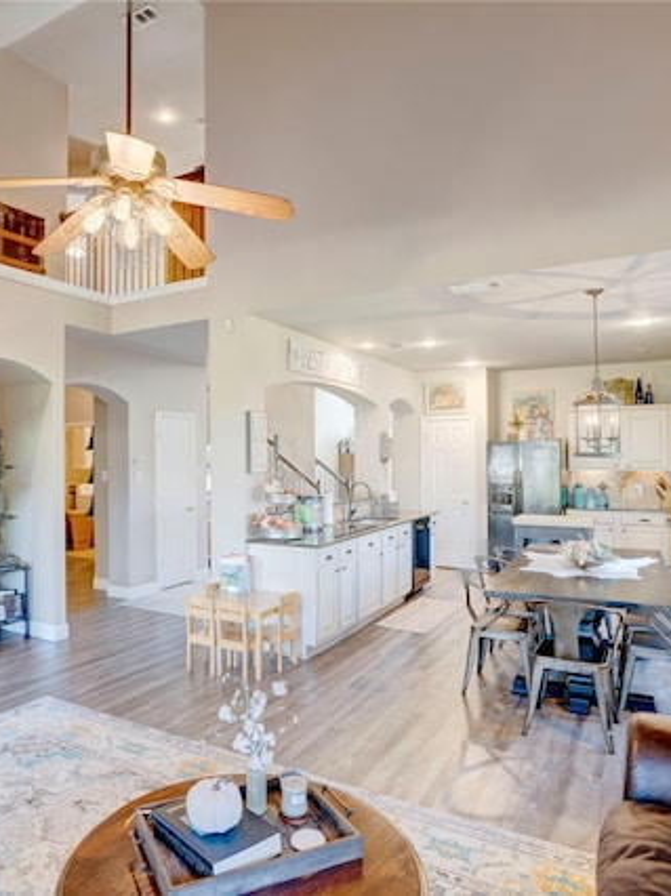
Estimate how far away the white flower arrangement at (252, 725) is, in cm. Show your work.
Opposite edges: (258, 685), (258, 770)
Real size ≈ 25.5 cm
Size in pixels = 770 − 685 = 85 px
Focal length ≈ 650 px
Depth = focal length × real size ÷ size in pixels = 650 × 25.5 ÷ 85 = 195.0 cm
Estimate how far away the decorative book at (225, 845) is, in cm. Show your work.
Opposite edges: (155, 835), (282, 850)
Real size ≈ 34.8 cm
Size in pixels = √((282 − 155)² + (850 − 835)²) = 128 px
Depth = focal length × real size ÷ size in pixels = 650 × 34.8 ÷ 128 = 176.7 cm
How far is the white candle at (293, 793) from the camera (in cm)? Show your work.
Opposite edges: (293, 772), (293, 820)
Real size ≈ 14.3 cm
Size in pixels = 820 − 772 = 48 px
Depth = focal length × real size ÷ size in pixels = 650 × 14.3 ÷ 48 = 193.6 cm
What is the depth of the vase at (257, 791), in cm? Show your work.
Opposite edges: (257, 767), (256, 815)
Real size ≈ 14.3 cm
Size in pixels = √((257 − 256)² + (815 − 767)²) = 48 px
Depth = focal length × real size ÷ size in pixels = 650 × 14.3 ÷ 48 = 193.6 cm
